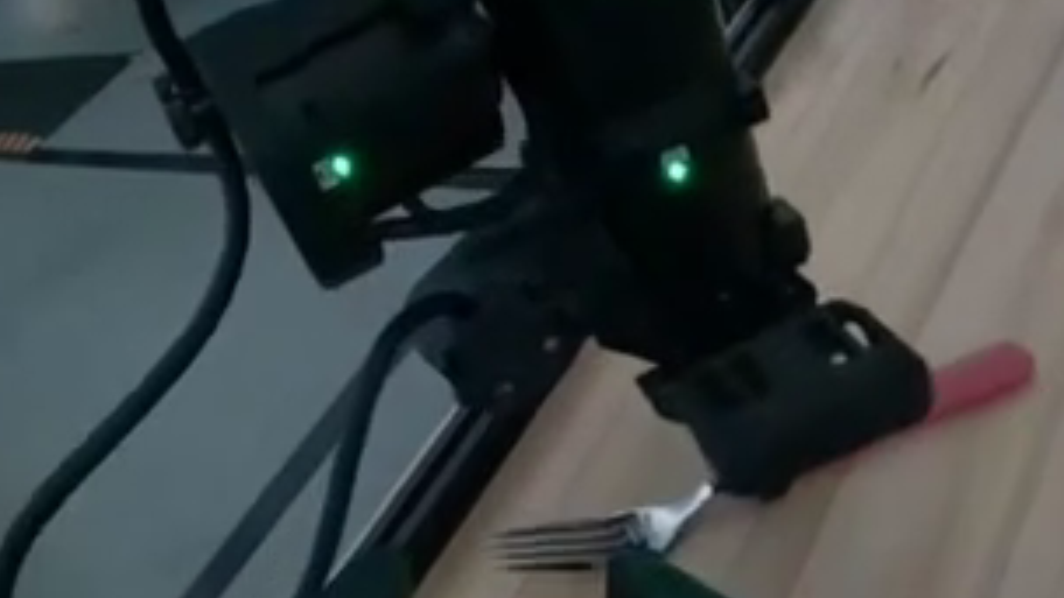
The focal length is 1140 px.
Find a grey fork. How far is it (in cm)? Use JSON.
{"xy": [575, 543], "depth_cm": 41.1}
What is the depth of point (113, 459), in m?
2.098
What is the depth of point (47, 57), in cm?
390.7
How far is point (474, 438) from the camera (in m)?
0.448
